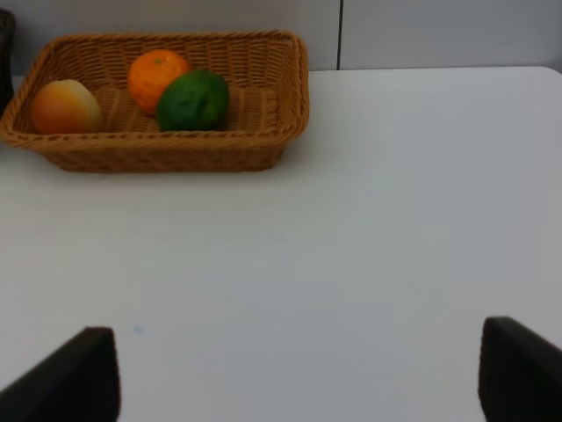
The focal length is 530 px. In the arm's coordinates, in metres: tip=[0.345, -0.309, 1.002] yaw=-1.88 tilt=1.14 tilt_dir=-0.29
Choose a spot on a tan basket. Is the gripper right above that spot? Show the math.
Tan basket: pixel (176, 154)
Where the gripper would land: below the image
Error right in the image: about -0.102 m
Error up in the image: about 0.336 m
Image right, in the arm's axes = (cos(yaw), sin(yaw)) = (cos(-1.88), sin(-1.88)) = (-0.304, -0.953)
Image up, in the arm's axes = (-sin(yaw), cos(yaw)) = (0.953, -0.304)
Move = error right * image right + error up * image up = -0.102 * (-0.304, -0.953) + 0.336 * (0.953, -0.304) = (0.351, -0.005) m
Target = tip + move = (0.345, -0.309) + (0.351, -0.005) = (0.696, -0.314) m
Distance to move = sqrt(0.351^2 + (-0.005)^2) = 0.351 m
Lined up (within 0.02 m)? 0.351 >= 0.02, so no
